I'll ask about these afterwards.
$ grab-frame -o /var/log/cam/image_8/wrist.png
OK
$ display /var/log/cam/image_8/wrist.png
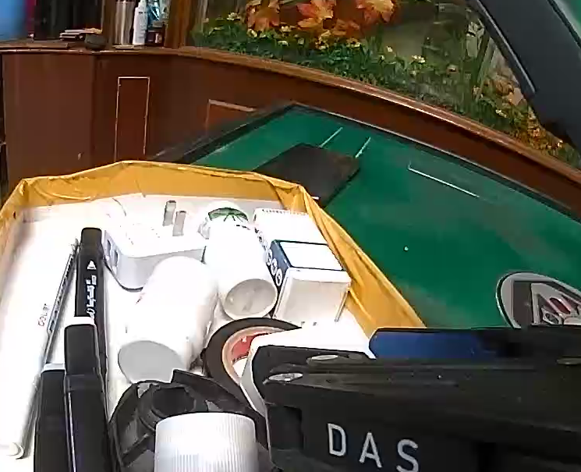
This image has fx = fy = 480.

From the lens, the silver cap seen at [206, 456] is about 10.8 centimeters away.
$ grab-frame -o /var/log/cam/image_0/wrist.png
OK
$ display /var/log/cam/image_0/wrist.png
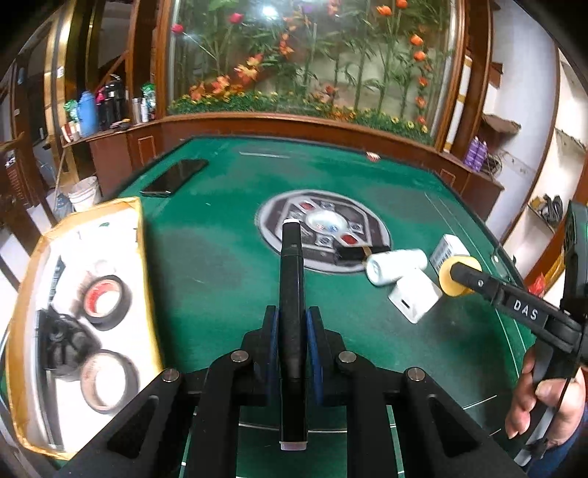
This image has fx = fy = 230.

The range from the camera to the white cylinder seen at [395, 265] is 22.0 centimeters.
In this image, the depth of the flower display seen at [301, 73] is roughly 97.0 centimeters.
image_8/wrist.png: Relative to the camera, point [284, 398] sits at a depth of 8.7 centimeters.
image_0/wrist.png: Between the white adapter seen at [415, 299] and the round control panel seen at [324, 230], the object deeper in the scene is the round control panel.
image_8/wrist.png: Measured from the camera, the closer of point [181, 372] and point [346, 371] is point [346, 371].
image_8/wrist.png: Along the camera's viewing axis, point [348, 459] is 7.2 centimeters out.
